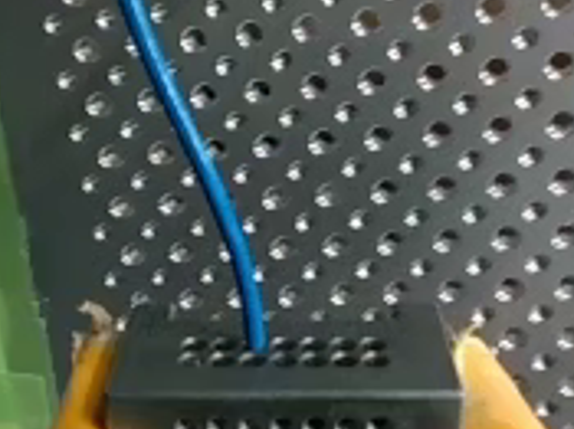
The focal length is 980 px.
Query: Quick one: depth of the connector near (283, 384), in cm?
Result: Depth: 11.9cm.
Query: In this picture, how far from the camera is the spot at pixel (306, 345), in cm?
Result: I'd estimate 12.8cm.
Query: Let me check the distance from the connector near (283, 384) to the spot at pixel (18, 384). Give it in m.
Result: About 0.320m, straight-line.
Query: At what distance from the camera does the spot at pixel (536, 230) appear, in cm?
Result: I'd estimate 34.4cm.
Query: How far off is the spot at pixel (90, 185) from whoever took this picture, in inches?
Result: I'd say 14.7in.
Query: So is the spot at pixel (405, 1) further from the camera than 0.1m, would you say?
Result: yes
